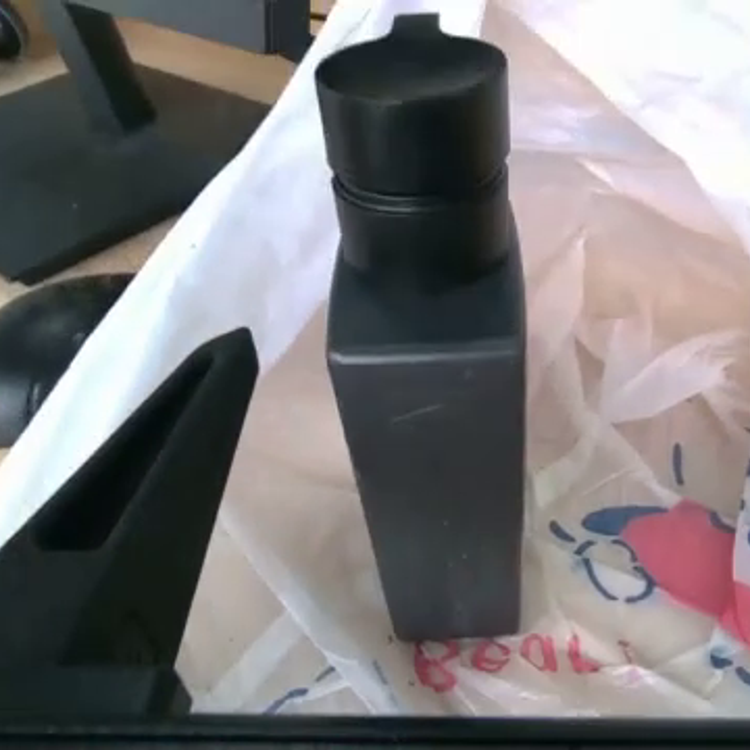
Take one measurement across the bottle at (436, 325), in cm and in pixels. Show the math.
Real size ≈ 3.2 cm
Opposite edges: (328, 331), (524, 322)
Size in pixels = √((524 − 328)² + (331 − 322)²) = 196 px
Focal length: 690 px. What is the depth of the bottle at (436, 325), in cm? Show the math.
Distance from the camera = focal length × real size / size in pixels = 690 × 3.2 / 196 = 11.3 cm
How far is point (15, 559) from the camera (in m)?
0.071
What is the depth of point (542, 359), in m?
0.239
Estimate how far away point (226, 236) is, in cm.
15.7
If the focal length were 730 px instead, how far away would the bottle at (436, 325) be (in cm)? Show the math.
Distance from the camera = focal length × real size / size in pixels = 730 × 3.2 / 196 = 11.9 cm
